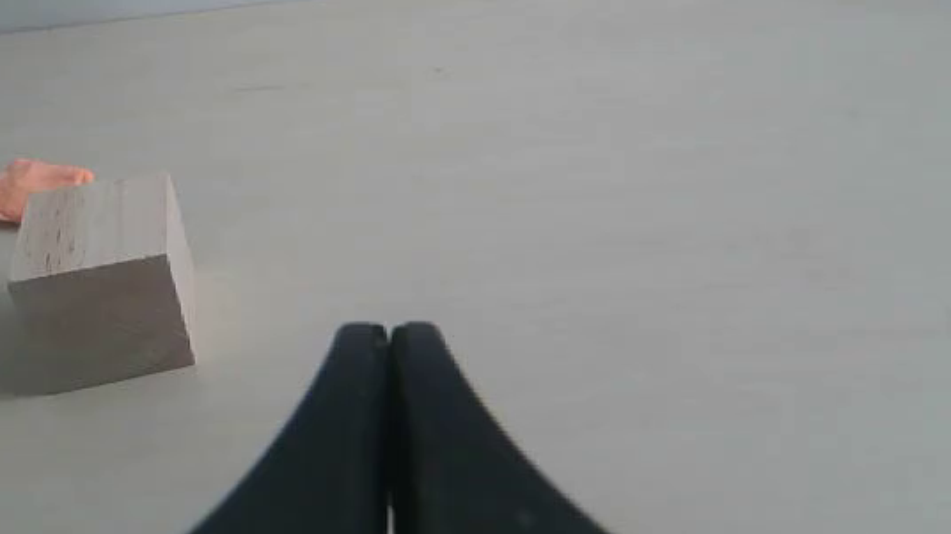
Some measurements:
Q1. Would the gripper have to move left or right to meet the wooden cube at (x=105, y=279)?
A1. left

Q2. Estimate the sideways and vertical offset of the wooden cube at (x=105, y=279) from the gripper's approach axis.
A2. 10.3 cm to the left, 9.0 cm down

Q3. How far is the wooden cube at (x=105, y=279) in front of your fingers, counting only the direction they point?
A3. approximately 19.3 cm

